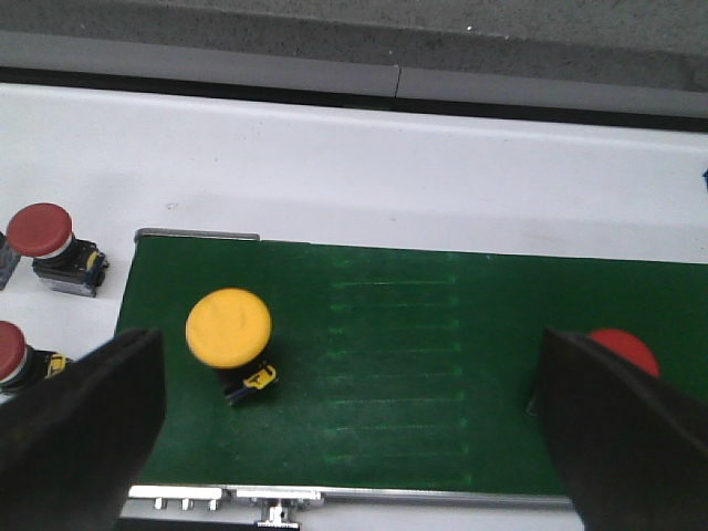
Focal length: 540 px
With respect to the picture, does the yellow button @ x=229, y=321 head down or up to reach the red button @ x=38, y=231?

Up

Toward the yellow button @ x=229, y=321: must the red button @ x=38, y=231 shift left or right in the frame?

Right

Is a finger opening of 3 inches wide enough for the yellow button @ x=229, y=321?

Yes

